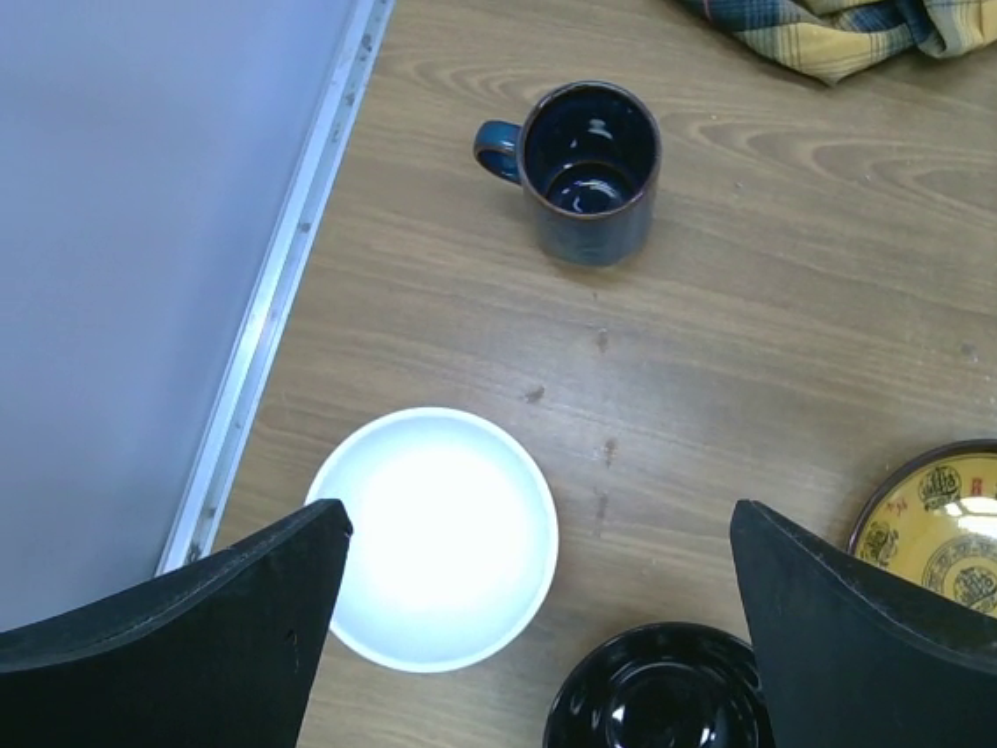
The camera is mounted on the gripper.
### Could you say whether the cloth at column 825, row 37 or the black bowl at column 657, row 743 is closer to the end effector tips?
the black bowl

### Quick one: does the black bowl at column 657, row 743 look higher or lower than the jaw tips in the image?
lower

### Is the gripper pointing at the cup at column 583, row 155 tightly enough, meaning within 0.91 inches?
no

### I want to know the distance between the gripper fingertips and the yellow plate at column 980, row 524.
about 11.7 inches

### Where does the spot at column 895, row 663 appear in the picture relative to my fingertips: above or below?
below

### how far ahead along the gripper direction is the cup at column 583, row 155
about 9.9 inches

